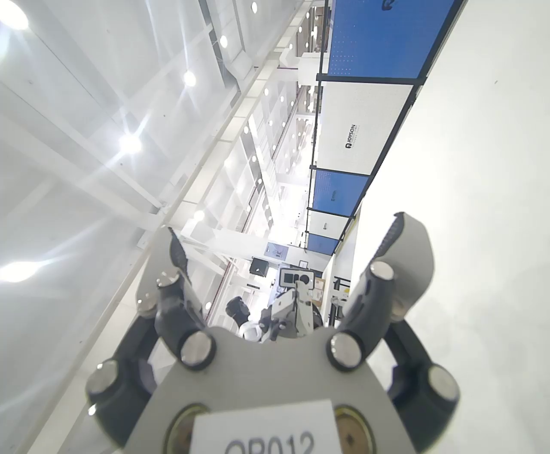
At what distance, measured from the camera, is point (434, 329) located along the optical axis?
206mm

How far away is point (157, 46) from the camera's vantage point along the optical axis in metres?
2.890

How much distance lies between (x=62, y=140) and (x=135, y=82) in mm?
1228

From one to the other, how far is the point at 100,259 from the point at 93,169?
1.343 metres

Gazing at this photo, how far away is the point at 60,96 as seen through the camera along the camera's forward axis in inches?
84.85

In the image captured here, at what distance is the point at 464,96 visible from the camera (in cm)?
23.5

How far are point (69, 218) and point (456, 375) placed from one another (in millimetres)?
3746

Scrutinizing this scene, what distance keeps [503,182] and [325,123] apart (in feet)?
8.525

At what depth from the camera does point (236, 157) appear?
456.2 cm

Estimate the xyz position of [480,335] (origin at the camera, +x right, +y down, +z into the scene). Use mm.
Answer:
(154, 97, 152)

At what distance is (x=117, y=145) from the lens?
2.755m

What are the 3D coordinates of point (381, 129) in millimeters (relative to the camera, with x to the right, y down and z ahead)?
(1188, -1035, 2364)

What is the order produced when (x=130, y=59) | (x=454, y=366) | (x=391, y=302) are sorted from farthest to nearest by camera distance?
(x=130, y=59) → (x=454, y=366) → (x=391, y=302)

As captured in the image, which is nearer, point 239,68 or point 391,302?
point 391,302

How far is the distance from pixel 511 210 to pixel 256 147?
17.077 feet

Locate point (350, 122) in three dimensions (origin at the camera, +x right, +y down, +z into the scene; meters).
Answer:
(0.812, -1.139, 2.391)

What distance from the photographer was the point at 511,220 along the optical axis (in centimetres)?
14.7

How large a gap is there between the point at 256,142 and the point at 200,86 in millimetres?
1654

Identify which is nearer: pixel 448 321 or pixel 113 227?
pixel 448 321

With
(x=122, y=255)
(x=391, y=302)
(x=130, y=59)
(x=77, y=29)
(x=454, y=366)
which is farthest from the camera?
(x=122, y=255)

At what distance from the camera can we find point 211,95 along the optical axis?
3950 millimetres

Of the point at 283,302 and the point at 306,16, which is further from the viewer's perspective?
the point at 306,16

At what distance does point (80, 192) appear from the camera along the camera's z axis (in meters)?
2.516
